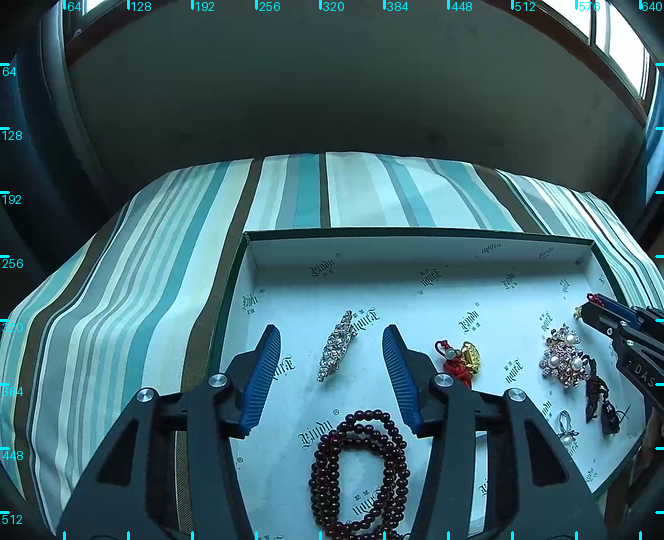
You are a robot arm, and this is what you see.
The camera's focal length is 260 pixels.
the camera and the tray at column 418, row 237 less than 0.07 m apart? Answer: no
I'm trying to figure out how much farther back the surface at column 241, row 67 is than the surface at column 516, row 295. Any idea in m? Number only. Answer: 0.204
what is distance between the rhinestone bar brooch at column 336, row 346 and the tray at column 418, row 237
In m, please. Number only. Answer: 0.088
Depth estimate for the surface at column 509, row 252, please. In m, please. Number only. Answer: 0.172
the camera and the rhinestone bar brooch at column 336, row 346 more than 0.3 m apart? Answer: no
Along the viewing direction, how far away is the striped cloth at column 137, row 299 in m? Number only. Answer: 0.181
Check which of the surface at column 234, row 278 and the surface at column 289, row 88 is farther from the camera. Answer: surface at column 289, row 88
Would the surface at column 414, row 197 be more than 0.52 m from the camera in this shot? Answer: no
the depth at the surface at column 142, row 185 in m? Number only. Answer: 0.544
